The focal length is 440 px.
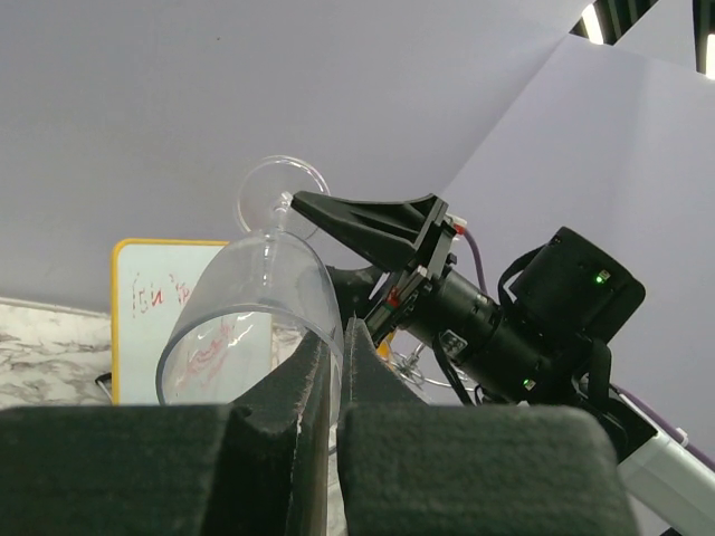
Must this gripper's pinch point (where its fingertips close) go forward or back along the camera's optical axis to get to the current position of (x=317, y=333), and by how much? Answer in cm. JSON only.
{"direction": "back", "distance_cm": 2.1}

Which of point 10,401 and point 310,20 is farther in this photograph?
point 310,20

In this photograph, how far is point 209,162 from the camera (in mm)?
693

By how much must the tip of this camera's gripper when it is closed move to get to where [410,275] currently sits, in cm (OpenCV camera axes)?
(3.7, -1.8, 12.4)

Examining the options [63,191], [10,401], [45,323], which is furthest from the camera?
[45,323]

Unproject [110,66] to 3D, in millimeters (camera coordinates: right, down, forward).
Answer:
(-314, -259, 541)

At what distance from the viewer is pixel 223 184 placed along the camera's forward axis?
0.731m

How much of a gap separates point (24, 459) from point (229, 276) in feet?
0.408

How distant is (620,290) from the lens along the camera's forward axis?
0.946ft

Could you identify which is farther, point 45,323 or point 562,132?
point 562,132

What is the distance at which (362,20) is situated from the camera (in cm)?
66.8

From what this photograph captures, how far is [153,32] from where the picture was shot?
1.771ft

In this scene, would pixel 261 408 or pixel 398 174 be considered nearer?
pixel 261 408

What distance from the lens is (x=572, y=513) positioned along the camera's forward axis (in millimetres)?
29

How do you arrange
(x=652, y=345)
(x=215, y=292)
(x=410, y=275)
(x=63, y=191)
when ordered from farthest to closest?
(x=652, y=345) → (x=63, y=191) → (x=410, y=275) → (x=215, y=292)

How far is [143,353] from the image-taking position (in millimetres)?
556

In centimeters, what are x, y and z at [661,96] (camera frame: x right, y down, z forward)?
(55.4, -32.6, 79.7)

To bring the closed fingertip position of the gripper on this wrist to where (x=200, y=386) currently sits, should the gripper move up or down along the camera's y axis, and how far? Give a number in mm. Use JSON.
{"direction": "down", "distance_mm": 19}

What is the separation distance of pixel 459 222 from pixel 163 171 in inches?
20.07

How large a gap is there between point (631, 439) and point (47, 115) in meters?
0.703

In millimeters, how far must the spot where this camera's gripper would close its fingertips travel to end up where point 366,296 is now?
177

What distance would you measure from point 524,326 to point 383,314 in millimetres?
105

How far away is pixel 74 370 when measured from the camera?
2.056 feet

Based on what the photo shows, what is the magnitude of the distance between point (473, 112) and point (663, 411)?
66.2 cm

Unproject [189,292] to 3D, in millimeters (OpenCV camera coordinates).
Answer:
(-246, 27, 625)

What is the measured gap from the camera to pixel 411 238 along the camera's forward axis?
0.935ft

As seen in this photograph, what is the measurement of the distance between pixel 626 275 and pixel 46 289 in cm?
78.2
